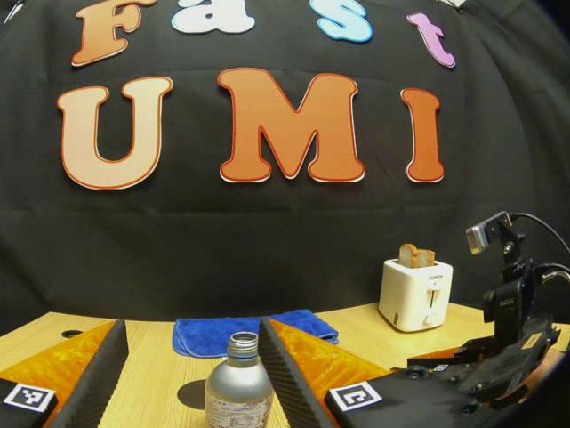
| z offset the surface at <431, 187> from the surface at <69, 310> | 7.4 inches |
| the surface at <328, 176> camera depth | 26.3 inches |
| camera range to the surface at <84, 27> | 18.9 inches |
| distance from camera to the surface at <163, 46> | 21.1 inches |
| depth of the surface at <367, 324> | 24.4 inches |
